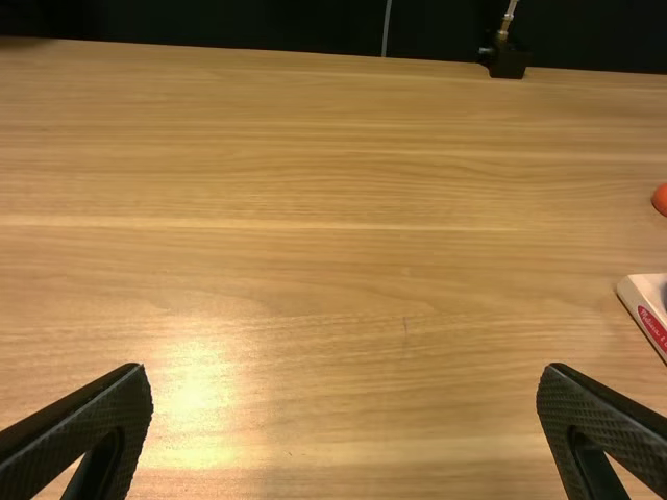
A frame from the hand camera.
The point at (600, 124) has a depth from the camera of 18.5 in.
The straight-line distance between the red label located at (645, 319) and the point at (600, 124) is 12.1 in.
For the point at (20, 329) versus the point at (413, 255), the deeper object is the point at (413, 255).
